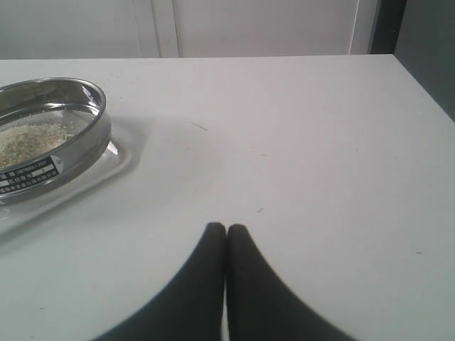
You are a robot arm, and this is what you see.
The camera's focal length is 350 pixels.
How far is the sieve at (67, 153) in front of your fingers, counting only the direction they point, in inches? 10.4 in.
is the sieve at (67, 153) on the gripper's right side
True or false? False.
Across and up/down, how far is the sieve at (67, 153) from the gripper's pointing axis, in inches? 6.7 in to the left, 2.5 in down.
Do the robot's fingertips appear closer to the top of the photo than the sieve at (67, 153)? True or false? False.
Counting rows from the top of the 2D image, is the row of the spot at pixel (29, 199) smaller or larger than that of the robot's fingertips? Smaller.
